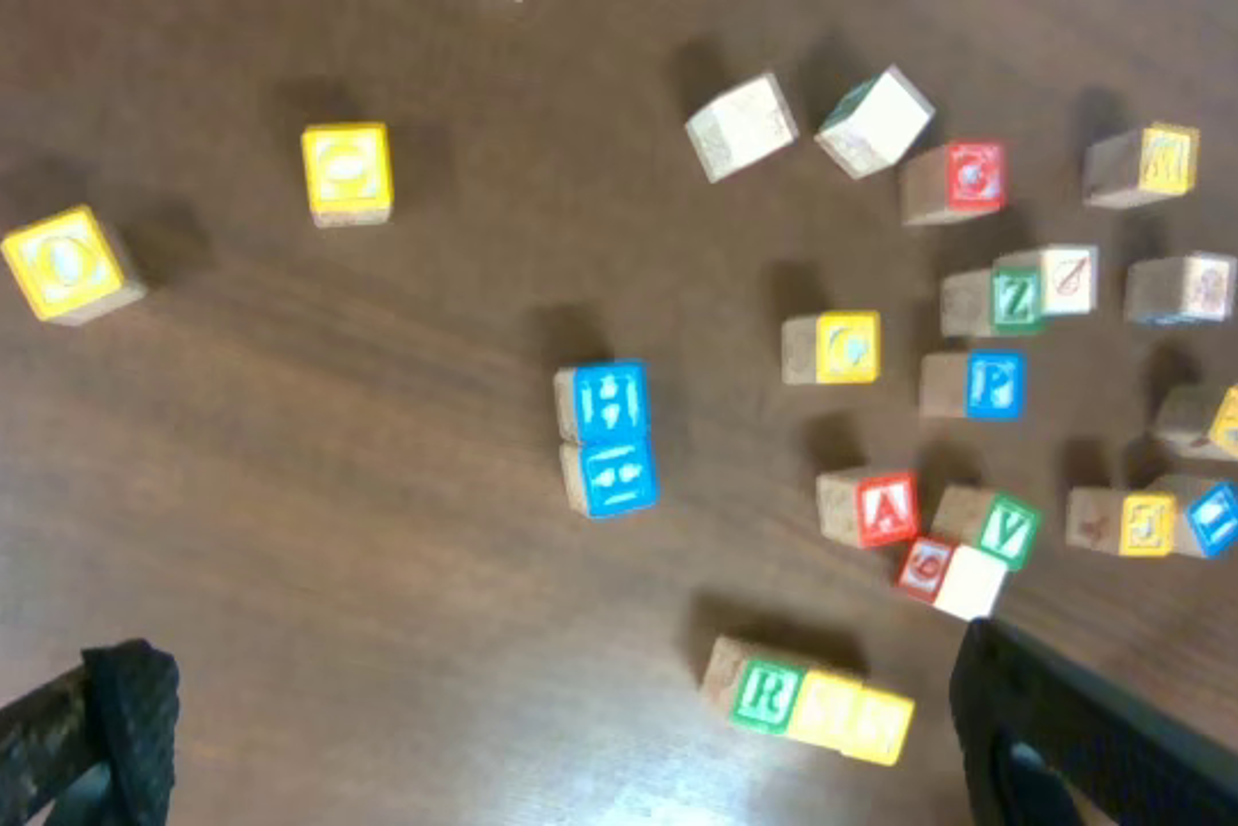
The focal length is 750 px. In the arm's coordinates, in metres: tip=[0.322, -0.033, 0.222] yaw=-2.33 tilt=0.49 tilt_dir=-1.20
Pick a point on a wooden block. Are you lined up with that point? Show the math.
Wooden block: pixel (741, 127)
Spot straight below the gripper: (422, 480)
Error right in the picture ≈ 0.132 m
Error up in the picture ≈ 0.153 m
Picture right, in the arm's axes = (cos(yaw), sin(yaw)) = (cos(-2.33), sin(-2.33)) = (-0.688, -0.725)
Picture up, in the arm's axes = (-sin(yaw), cos(yaw)) = (0.725, -0.688)
Move = error right * picture right + error up * picture up = 0.132 * (-0.688, -0.725) + 0.153 * (0.725, -0.688) = (0.020, -0.201) m
Goal = tip + move = (0.322, -0.033) + (0.020, -0.201) = (0.342, -0.234) m
Length of the move = sqrt(0.020^2 + (-0.201)^2) = 0.202 m
Lined up (within 0.02 m)? 0.202 >= 0.02, so no
